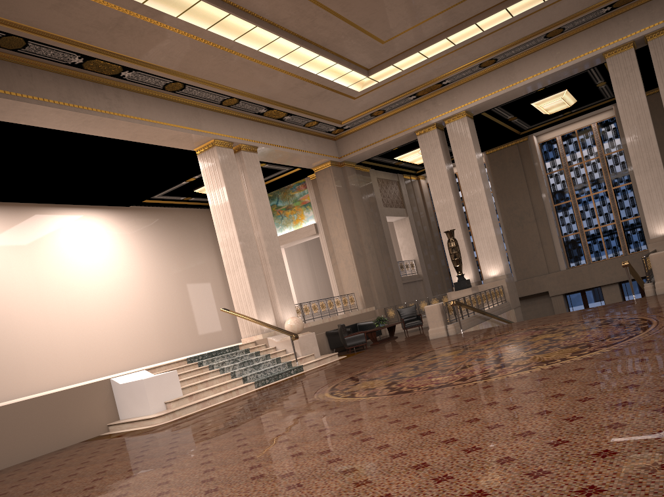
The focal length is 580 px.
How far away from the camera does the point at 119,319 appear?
1824cm

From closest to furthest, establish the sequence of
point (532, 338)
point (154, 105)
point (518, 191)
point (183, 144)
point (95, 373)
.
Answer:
point (532, 338) → point (154, 105) → point (183, 144) → point (95, 373) → point (518, 191)

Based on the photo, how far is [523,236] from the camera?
79.8 ft

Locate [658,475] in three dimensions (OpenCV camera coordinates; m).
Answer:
(1.55, 1.07, 2.64)

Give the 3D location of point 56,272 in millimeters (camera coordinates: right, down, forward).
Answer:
(-8059, 700, 16967)

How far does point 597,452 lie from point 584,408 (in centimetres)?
109

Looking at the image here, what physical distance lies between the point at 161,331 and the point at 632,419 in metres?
17.7

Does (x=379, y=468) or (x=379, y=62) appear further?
(x=379, y=62)

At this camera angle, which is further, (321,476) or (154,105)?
(154,105)

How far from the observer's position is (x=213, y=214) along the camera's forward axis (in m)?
15.8

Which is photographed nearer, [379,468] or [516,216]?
[379,468]

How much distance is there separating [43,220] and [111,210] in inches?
98.1

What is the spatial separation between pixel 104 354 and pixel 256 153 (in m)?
7.61

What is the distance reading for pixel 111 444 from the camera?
8.55 metres

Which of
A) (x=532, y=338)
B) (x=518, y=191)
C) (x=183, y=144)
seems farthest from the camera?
(x=518, y=191)

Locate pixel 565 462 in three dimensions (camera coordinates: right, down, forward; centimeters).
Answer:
(130, 119, 311)

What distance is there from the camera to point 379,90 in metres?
17.9

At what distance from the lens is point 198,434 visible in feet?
24.5

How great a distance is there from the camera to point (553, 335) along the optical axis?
8967 mm

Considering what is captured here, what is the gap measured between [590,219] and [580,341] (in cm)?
1766

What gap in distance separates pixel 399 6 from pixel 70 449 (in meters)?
11.3

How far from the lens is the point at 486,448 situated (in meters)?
3.73

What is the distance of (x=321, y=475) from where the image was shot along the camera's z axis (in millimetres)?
4024
